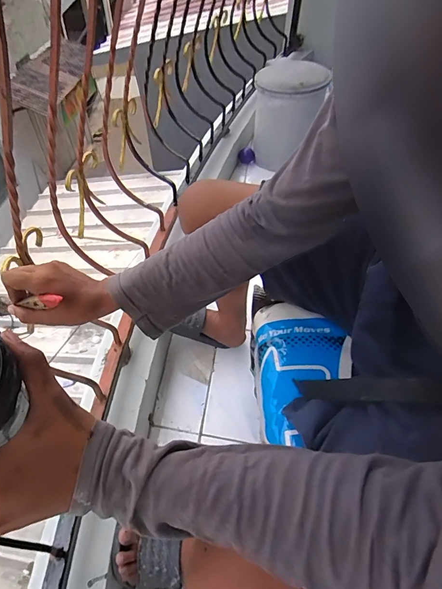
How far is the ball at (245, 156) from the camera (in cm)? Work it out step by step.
Edges: (247, 146), (247, 164)
Actual span ≈ 7.7 cm
Apparent span = 164 − 146 = 18 px
Focal length ≈ 370 px
Depth = focal length × actual span / apparent span = 370 × 7.7 / 18 = 158.3 cm
